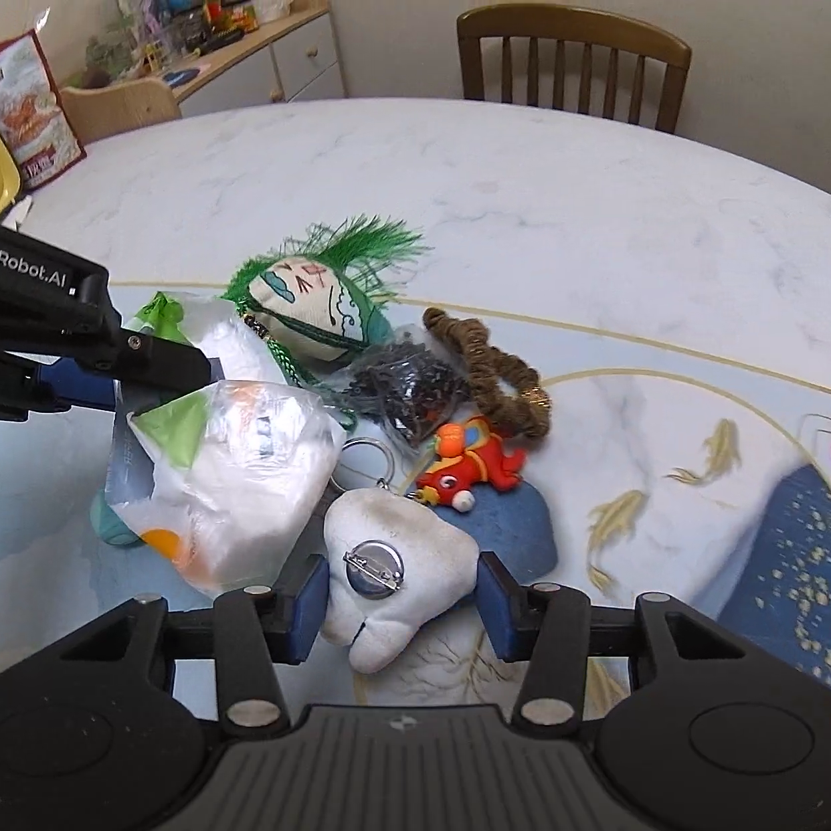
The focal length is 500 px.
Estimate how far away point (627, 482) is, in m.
0.202
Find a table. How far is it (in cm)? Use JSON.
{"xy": [540, 200], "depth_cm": 31.0}
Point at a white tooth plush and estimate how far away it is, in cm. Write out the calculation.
Location: (397, 562)
Endpoints: (329, 508), (427, 620)
Span in pixels = sqrt((427 - 329)**2 + (620 - 508)**2) = 149 px
Real span ~ 4.4 cm
Distance = focal length * real span / span in pixels = 500 * 4.4 / 149 = 14.8 cm
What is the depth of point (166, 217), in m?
0.358
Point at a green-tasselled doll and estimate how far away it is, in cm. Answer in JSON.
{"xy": [312, 314], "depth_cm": 21.6}
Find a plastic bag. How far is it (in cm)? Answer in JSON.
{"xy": [235, 482], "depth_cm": 15.5}
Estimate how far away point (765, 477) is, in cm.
19.3
